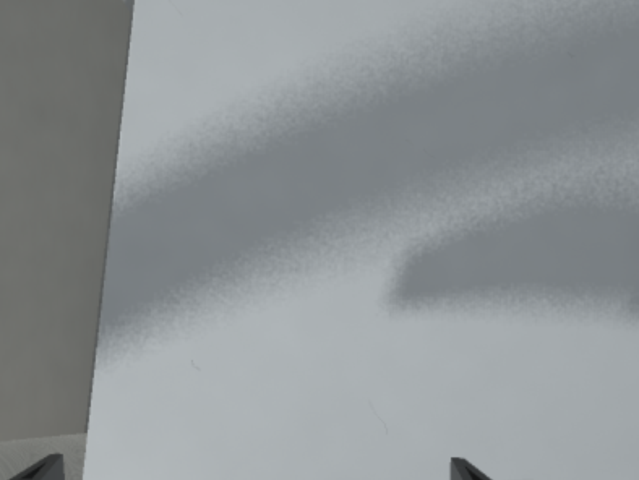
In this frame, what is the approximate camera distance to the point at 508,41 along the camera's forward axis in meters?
0.292

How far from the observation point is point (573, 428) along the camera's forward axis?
25.1 cm

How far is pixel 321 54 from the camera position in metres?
0.297

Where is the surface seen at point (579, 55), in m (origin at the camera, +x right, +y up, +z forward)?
(0.112, 0.080, 0.288)

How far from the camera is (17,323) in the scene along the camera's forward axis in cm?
82.6

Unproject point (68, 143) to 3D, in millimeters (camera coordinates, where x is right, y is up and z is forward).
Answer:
(-387, 149, 971)

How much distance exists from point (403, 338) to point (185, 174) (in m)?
0.119

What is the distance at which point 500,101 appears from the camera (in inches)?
11.24

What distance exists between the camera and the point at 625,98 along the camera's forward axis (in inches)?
11.10

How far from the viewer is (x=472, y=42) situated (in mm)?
293

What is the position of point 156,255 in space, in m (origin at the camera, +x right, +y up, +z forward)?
(-0.072, -0.007, 0.279)

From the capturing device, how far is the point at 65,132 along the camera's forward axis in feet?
3.151

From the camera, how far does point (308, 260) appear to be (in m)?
0.274
